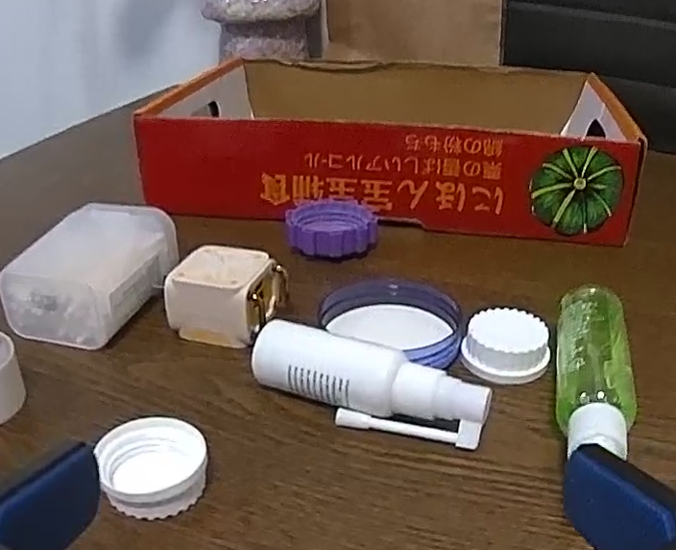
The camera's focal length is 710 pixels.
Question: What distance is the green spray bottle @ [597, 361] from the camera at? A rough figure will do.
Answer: about 27 centimeters

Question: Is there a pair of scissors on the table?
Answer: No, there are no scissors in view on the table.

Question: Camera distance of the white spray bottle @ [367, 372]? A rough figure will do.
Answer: about 28 centimeters

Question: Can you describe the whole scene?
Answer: A dark brown tabletop holds a white spray bottle, a green bottle, several lids, a cream plug-like cube and a translucent container. Behind them is a large red open box with upside-down writing and a green pumpkin picture. Two dark blue gripper tips show at the bottom corners.

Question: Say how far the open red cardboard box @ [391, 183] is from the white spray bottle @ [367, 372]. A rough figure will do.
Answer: about 20 centimeters

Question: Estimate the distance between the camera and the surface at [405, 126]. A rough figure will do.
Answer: about 42 centimeters

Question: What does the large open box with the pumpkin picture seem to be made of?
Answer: It seems to be made of cardboard.

